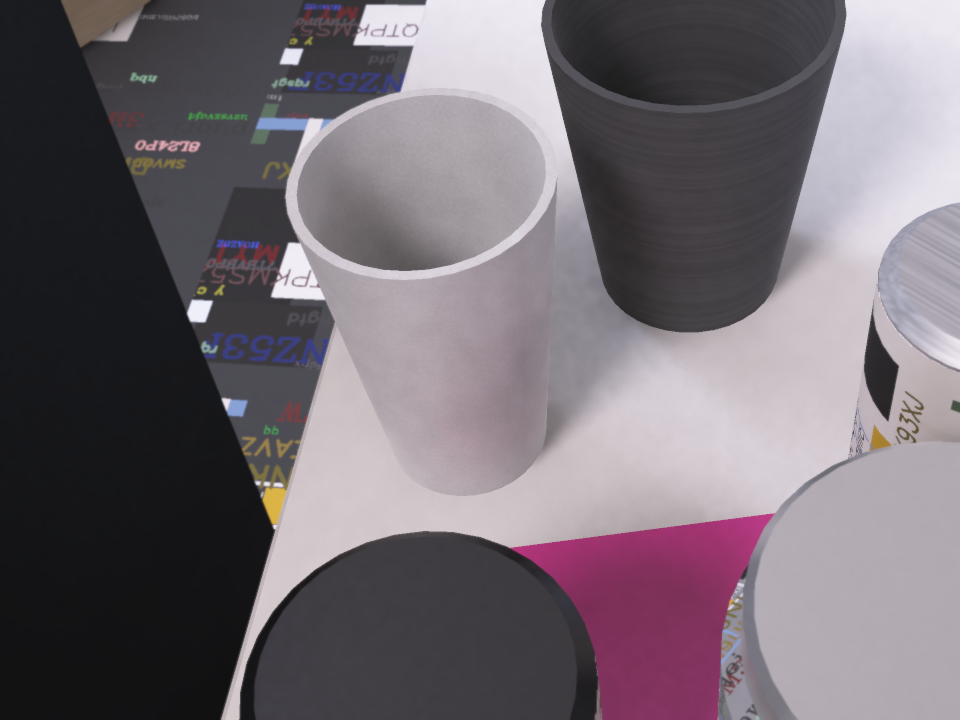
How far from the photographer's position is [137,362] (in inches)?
31.15

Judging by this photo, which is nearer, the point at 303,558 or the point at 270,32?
the point at 303,558

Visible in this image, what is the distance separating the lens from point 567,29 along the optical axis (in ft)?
1.446

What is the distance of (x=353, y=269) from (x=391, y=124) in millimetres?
63

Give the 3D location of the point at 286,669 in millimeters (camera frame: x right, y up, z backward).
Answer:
(-40, -64, -294)

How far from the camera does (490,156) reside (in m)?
0.409

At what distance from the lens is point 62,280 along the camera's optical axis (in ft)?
2.293

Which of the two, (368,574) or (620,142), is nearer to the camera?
(368,574)

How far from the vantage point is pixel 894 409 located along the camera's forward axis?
0.324 meters

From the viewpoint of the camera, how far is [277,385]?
1.298m

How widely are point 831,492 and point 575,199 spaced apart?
0.275 m

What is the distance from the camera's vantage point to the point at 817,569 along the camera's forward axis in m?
0.259

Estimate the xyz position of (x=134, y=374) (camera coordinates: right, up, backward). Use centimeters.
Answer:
(-19.1, -0.8, -78.8)

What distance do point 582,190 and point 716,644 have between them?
14.9cm

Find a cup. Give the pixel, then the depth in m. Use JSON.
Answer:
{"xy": [446, 324], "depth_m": 0.373}

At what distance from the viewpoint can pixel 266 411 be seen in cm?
128.1

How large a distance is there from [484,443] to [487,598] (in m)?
0.130

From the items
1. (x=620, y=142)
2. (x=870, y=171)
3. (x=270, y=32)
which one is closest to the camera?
(x=620, y=142)
